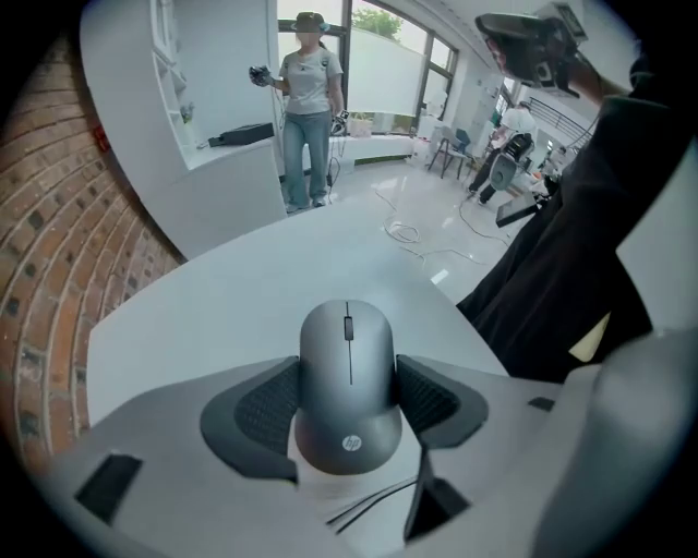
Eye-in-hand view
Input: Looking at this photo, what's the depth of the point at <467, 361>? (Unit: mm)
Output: Maybe 147 mm.
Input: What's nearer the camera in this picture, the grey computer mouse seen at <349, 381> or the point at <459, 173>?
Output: It's the grey computer mouse seen at <349, 381>.
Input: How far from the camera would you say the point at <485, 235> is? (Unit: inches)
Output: 62.2 in, roughly.
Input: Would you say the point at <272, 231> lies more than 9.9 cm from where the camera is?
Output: Yes.
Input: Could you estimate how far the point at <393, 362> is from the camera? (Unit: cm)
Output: It's roughly 9.4 cm from the lens.
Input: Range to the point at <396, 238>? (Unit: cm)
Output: The depth is 140.4 cm.
